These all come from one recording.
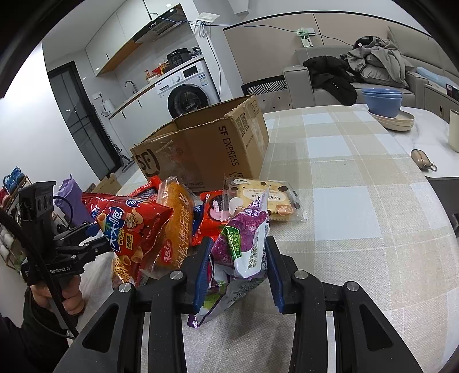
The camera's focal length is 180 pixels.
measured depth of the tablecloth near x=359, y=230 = 0.160 meters.
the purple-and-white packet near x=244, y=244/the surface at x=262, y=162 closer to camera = The purple-and-white packet near x=244, y=244.
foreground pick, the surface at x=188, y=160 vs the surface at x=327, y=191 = The surface at x=327, y=191.
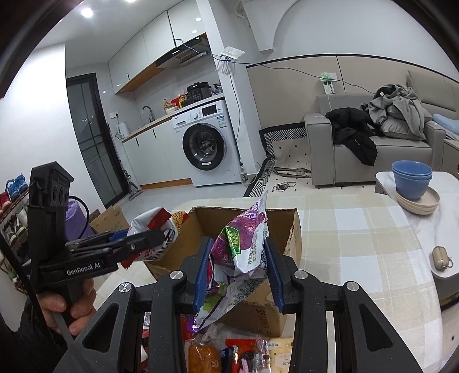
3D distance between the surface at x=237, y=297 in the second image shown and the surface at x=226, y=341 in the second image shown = 0.144 meters.
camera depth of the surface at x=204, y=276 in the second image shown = 0.085 meters.
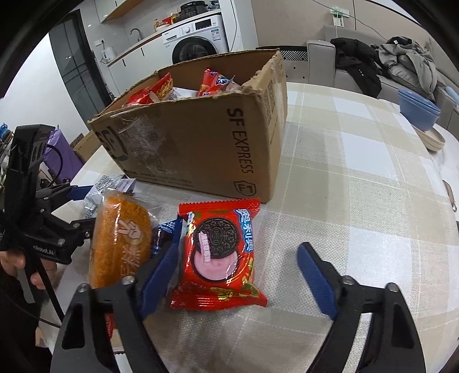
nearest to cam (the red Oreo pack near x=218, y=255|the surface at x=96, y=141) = The red Oreo pack near x=218, y=255.
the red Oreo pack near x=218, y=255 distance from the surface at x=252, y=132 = 0.081 meters.
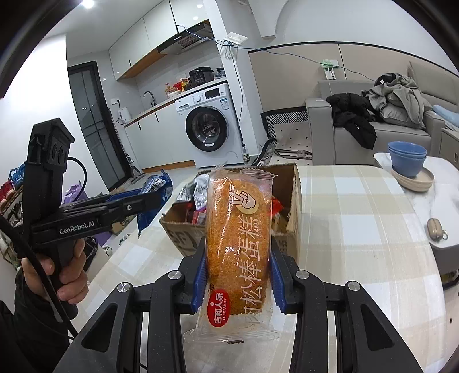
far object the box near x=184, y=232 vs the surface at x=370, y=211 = The surface at x=370, y=211.
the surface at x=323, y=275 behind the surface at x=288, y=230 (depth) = 0.041 meters.
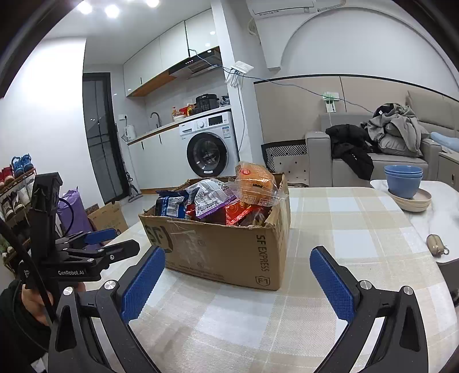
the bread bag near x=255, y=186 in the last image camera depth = 0.199 meters.
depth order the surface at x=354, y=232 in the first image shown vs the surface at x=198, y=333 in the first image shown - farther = The surface at x=354, y=232 in the first image shown.
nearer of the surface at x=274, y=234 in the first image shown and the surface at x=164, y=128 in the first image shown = The surface at x=274, y=234 in the first image shown.
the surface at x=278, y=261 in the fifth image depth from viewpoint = 0.190 meters.
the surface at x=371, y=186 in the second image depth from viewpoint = 1.270 meters.
